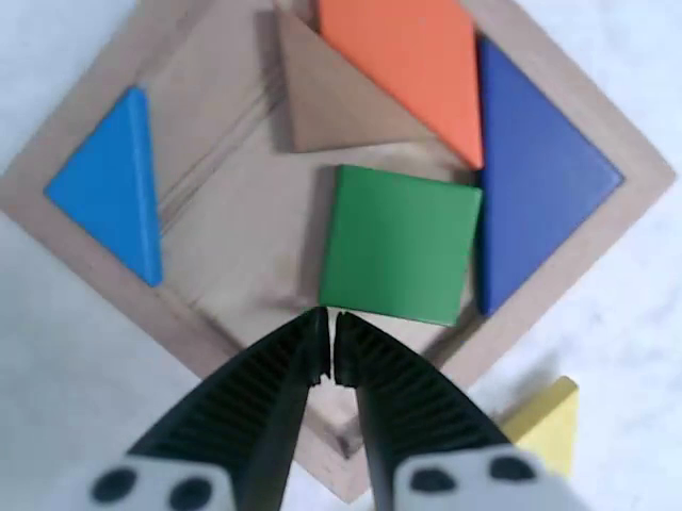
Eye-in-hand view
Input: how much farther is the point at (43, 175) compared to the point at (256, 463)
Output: 0.038 m
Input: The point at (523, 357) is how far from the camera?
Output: 0.132 m
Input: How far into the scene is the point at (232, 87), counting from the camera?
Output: 0.119 m
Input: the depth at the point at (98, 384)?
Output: 0.132 m
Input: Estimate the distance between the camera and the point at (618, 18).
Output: 0.119 m
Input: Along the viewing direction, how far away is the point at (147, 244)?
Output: 0.120 m
